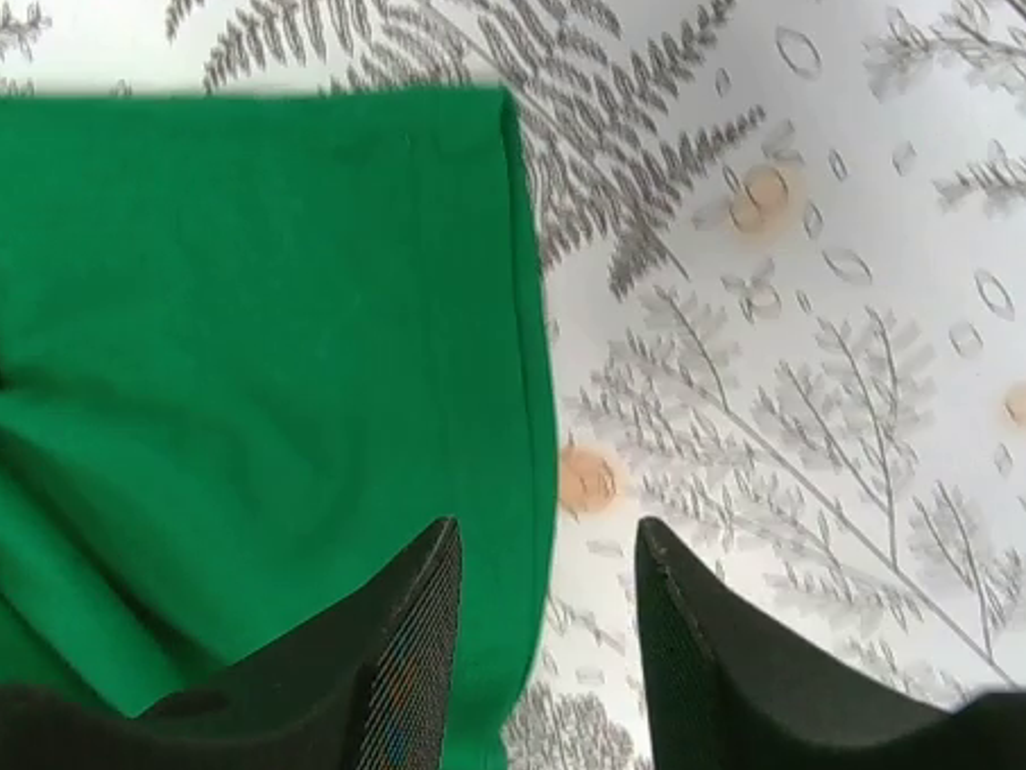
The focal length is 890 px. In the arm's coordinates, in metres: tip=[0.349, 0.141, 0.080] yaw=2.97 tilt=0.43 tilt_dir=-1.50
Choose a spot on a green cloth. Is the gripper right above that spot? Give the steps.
Green cloth: pixel (173, 356)
Spot straight below the gripper: (582, 377)
Error right in the image ≈ -0.101 m
Error up in the image ≈ 0.002 m
Image right, in the arm's axes = (cos(yaw), sin(yaw)) = (cos(2.97), sin(2.97)) = (-0.985, 0.171)
Image up, in the arm's axes = (-sin(yaw), cos(yaw)) = (-0.171, -0.985)
Move = error right × image right + error up × image up = -0.101 × (-0.985, 0.171) + 0.002 × (-0.171, -0.985) = (0.099, -0.019) m
Target = tip + move = (0.349, 0.141) + (0.099, -0.019) = (0.448, 0.122) m
Length of the move = √(0.099² + (-0.019)²) = 0.101 m
Lined up (within 0.02 m)? 0.101 ≥ 0.02, so no
